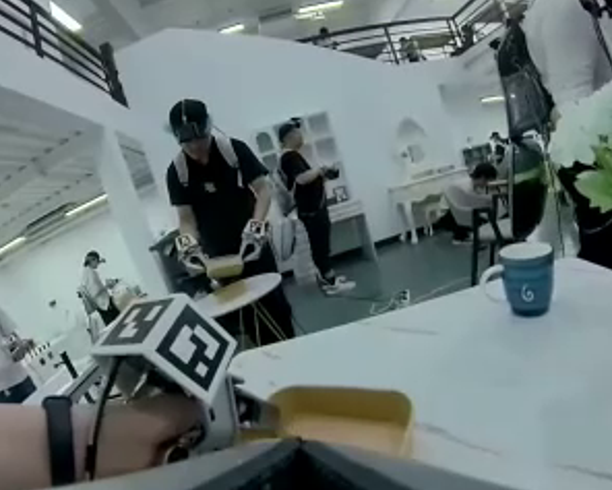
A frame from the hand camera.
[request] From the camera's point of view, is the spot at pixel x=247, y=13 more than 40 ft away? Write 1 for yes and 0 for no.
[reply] 0
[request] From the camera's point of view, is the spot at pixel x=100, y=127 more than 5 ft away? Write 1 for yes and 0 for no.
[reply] 1
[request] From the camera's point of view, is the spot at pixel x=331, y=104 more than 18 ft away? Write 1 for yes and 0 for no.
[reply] 0
